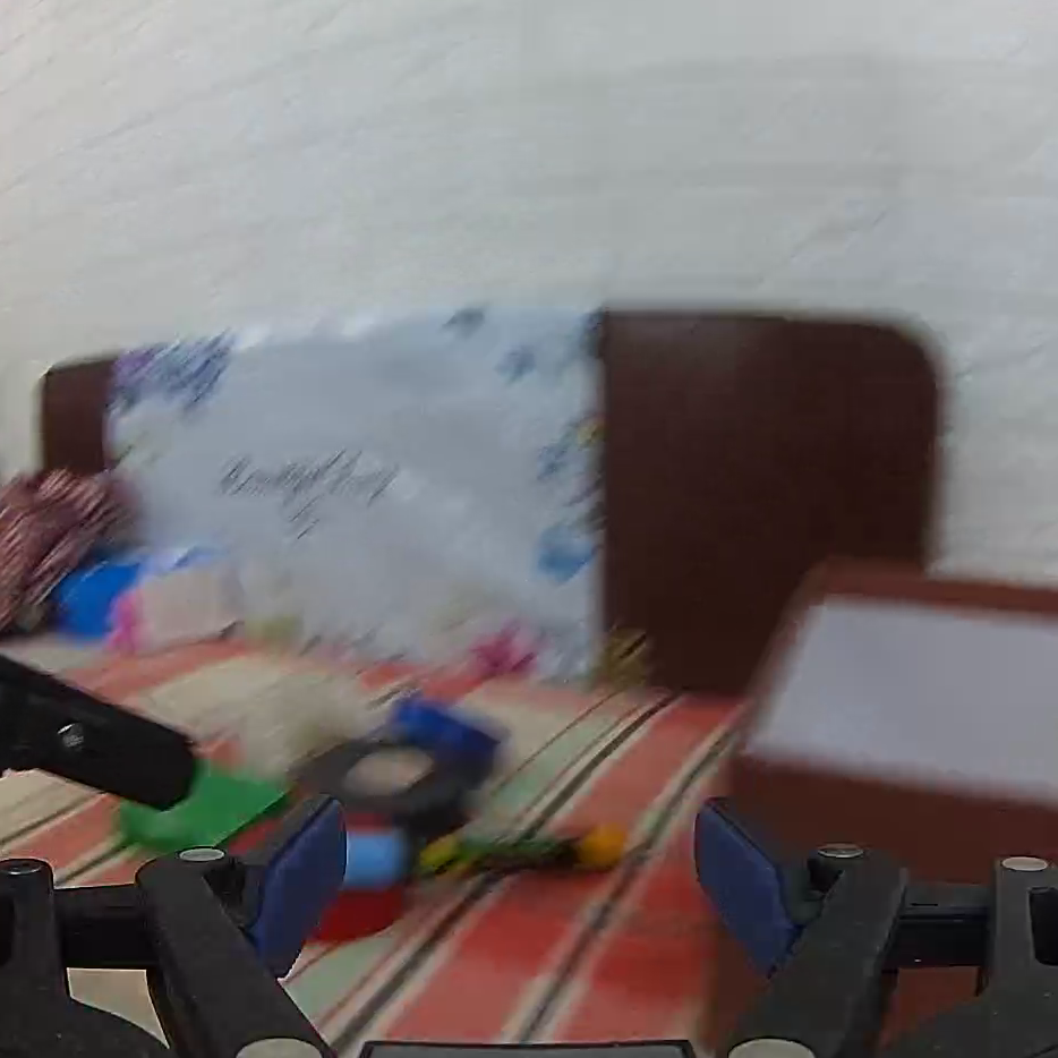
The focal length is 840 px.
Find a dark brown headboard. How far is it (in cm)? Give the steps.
Position in the image: (767, 448)
Edge pixels: (770, 315), (770, 632)
Apparent size = 632 - 315 = 317 px
Physical size ≈ 17.5 cm
Depth = focal length * physical size / apparent size = 840 * 17.5 / 317 = 46.4 cm
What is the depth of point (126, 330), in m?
0.666
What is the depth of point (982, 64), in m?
0.350
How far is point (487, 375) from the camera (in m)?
0.504
